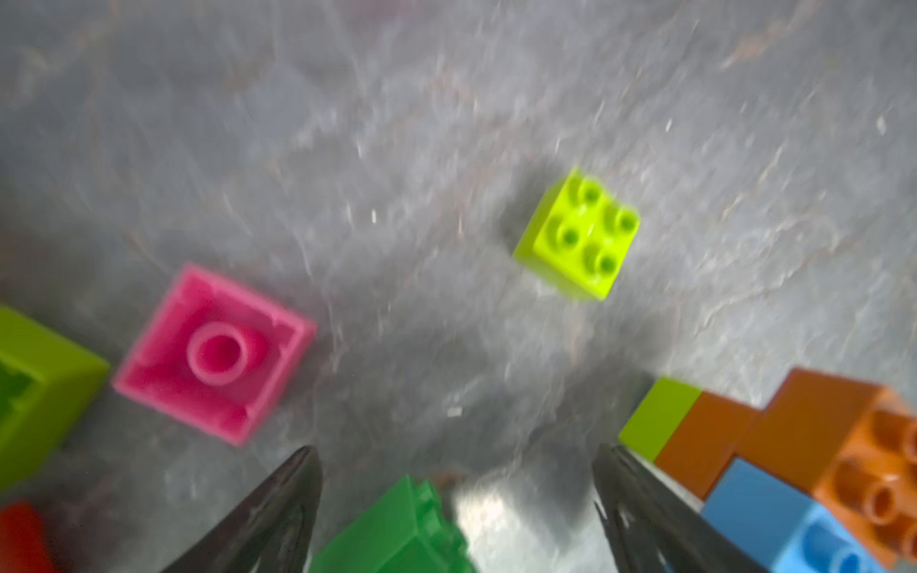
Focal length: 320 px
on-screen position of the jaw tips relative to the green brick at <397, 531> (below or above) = above
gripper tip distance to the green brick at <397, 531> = 0.02 m
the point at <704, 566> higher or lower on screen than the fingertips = lower
